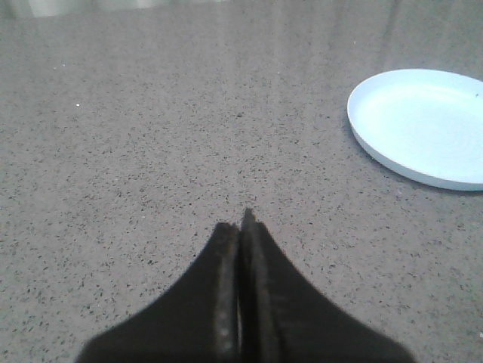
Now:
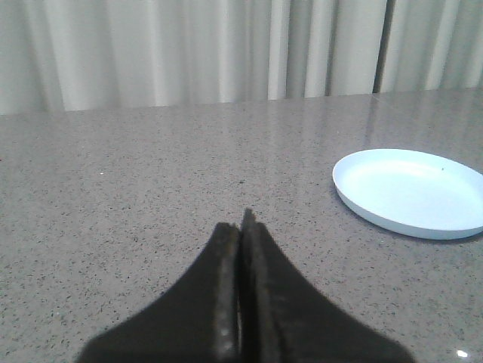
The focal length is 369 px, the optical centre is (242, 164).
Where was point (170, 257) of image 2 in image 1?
[159, 216]
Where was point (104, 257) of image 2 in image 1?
[84, 217]
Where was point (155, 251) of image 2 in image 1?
[142, 208]
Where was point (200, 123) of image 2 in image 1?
[191, 33]
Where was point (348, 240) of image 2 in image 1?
[361, 192]
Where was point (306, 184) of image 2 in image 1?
[315, 117]
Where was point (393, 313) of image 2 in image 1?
[409, 286]
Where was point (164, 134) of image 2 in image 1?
[149, 49]
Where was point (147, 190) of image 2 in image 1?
[131, 127]
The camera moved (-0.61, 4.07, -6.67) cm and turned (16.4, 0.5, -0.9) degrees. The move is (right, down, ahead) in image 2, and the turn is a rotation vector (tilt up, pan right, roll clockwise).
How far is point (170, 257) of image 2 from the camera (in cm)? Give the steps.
Same point in image 1: (159, 216)
Lens distortion: small
With the camera's turn undone = (159, 216) rotated by (-16.4, -0.5, 0.9) degrees = (146, 330)
Parallax in y = 330 - 257 = 73 px
Pixels from centre = 330 - 164 = 166 px
Depth = (focal length * move down - pixels from centre * move ahead) / parallax = (369 * 4.07 - 166 * (-6.67)) / 73 = (1501.83 - (-1107.22)) / 73 = 2609.05 / 73 = 35.7 cm
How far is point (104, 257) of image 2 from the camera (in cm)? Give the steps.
Same point in image 1: (84, 217)
Lens distortion: small
With the camera's turn undone = (84, 217) rotated by (-16.4, -0.5, 0.9) degrees = (64, 330)
Parallax in y = 330 - 257 = 73 px
Pixels from centre = 330 - 164 = 166 px
Depth = (focal length * move down - pixels from centre * move ahead) / parallax = (369 * 4.07 - 166 * (-6.67)) / 73 = (1501.83 - (-1107.22)) / 73 = 2609.05 / 73 = 35.7 cm
